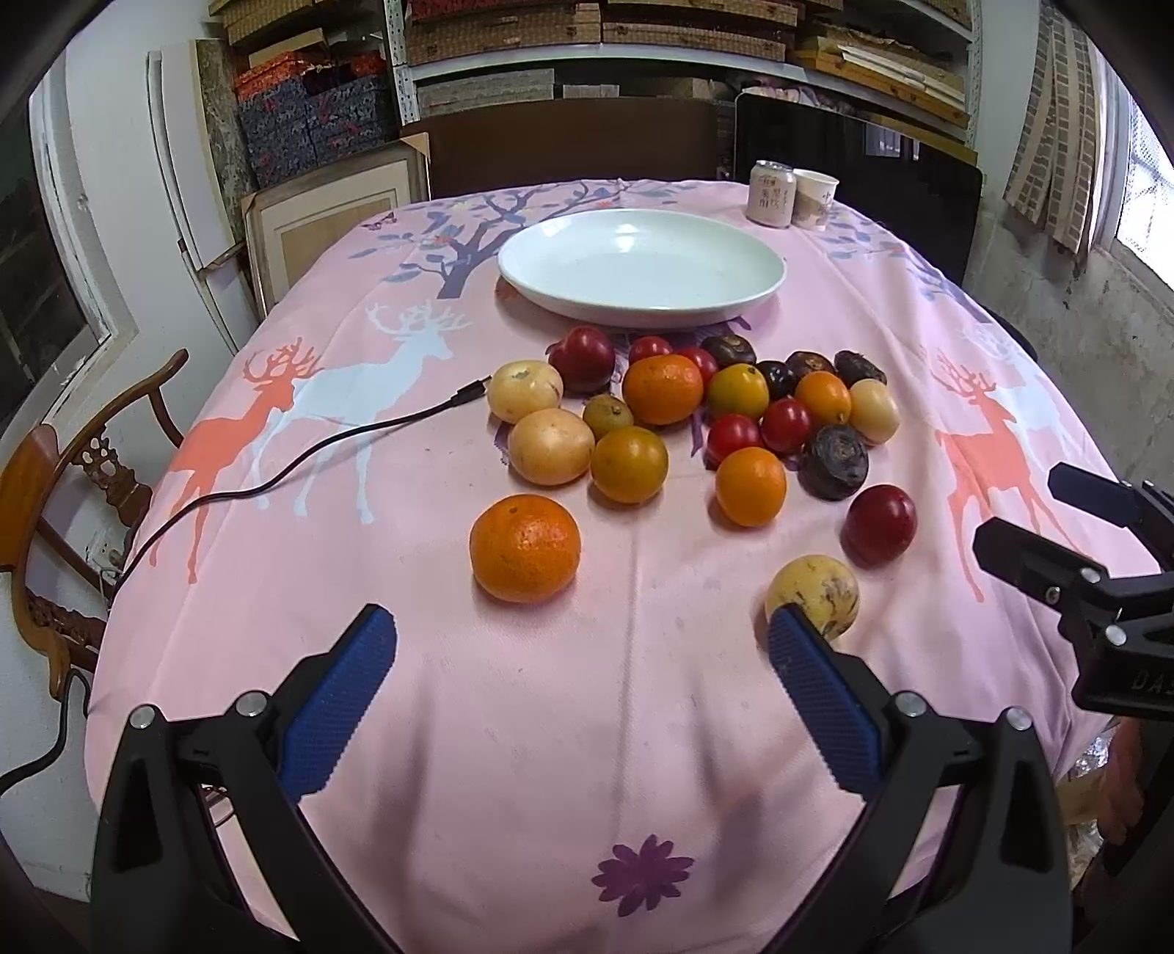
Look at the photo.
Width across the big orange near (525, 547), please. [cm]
My estimate is 4.5 cm.
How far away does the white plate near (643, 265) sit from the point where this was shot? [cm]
Maybe 39.6 cm.
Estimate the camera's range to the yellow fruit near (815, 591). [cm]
Close to 15.2 cm.
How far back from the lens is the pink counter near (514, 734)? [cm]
Close to 15.5 cm.
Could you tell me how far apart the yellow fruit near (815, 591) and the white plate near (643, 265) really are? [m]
They're about 0.351 m apart.
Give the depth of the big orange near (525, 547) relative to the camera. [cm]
17.1 cm.
